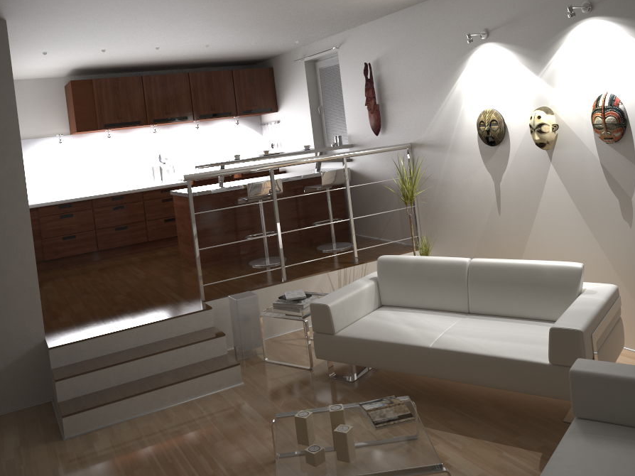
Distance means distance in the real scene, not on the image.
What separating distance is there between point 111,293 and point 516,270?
3662 mm

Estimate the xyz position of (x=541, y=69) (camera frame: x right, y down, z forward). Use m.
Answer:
(1.68, -1.25, 4.55)

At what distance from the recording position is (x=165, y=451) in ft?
12.6

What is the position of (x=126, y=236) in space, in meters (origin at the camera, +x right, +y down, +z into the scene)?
(-2.39, -0.02, 7.80)

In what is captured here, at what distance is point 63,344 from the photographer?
453cm

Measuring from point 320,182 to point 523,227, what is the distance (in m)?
2.66

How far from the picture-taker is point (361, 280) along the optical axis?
4.80 m

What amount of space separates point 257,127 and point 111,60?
2735mm

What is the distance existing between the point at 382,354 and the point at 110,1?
2.99 metres

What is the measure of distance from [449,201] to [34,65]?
15.3ft

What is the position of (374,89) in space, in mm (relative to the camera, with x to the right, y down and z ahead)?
(607, -1554, 6428)

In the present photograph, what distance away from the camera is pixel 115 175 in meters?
8.11

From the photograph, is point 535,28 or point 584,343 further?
point 535,28

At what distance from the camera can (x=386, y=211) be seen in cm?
673

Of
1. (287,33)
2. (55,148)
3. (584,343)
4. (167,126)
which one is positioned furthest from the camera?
(167,126)

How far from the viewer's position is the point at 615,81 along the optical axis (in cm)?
406

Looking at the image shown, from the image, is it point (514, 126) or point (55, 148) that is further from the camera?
point (55, 148)

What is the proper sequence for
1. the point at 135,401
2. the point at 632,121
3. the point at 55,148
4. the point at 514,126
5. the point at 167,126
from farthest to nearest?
the point at 167,126, the point at 55,148, the point at 514,126, the point at 135,401, the point at 632,121

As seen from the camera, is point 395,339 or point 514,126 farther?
point 514,126

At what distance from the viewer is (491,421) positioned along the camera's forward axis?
148 inches

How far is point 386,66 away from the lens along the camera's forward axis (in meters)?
6.20

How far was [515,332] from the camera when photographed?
3.91m

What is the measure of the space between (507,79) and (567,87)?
1.86ft
